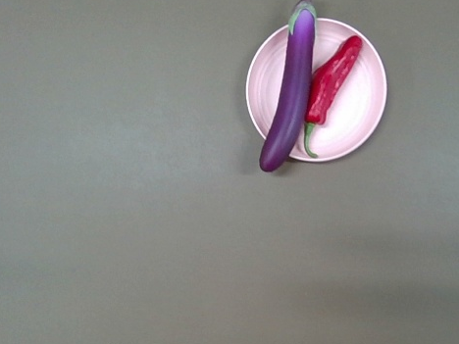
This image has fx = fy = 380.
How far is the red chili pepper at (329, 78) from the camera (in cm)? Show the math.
Real size ≈ 14.9 cm
Opposite edges: (304, 142), (345, 40)
Apparent size = √((345 − 304)² + (142 − 40)²) = 110 px
Distance from the camera = focal length × real size / apparent size = 380 × 14.9 / 110 = 51.5 cm
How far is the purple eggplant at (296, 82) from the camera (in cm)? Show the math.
Real size ≈ 3.8 cm
Opposite edges: (282, 79), (310, 85)
Apparent size = √((310 − 282)² + (85 − 79)²) = 29 px
Distance from the camera = focal length × real size / apparent size = 380 × 3.8 / 29 = 49.8 cm
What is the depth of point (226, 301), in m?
0.60
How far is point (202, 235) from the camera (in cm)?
58.7
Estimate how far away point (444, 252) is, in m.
0.58
